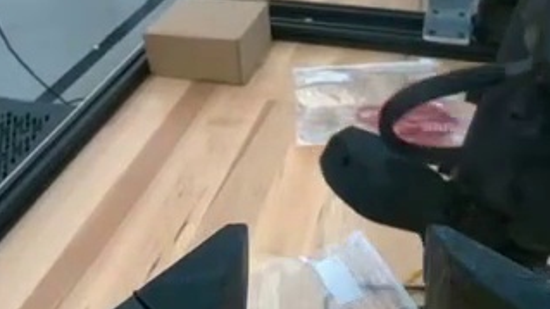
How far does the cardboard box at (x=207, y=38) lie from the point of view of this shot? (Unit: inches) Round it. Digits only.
22
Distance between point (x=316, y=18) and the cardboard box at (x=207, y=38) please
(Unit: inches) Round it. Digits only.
7
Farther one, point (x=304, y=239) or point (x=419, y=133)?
point (x=419, y=133)
